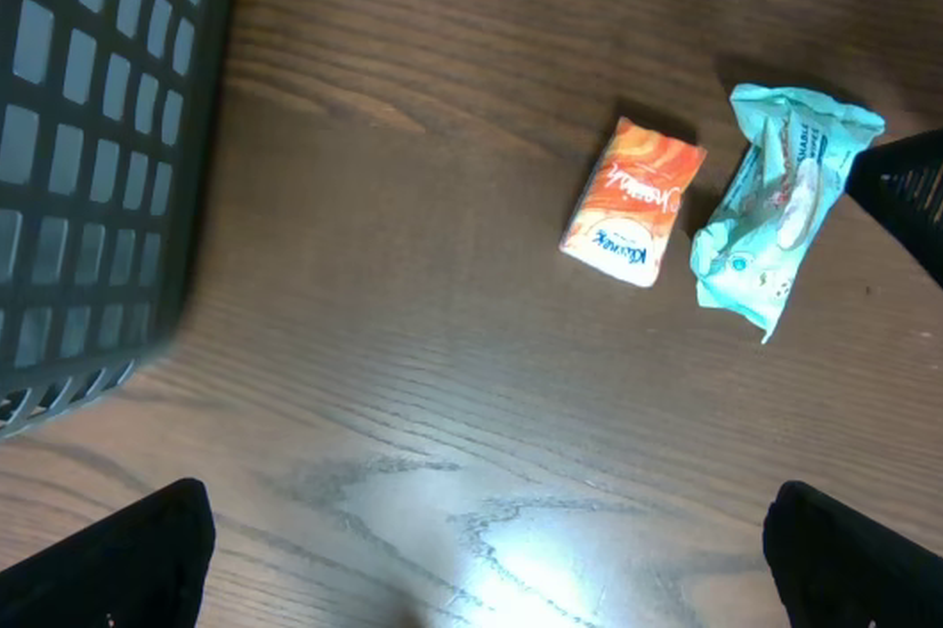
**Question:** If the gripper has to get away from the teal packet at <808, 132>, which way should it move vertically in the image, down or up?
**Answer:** down

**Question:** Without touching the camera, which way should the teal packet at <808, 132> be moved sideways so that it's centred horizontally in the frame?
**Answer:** left

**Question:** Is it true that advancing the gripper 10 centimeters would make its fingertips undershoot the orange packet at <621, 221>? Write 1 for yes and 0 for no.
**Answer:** 1

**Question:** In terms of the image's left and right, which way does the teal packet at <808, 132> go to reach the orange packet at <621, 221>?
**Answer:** left

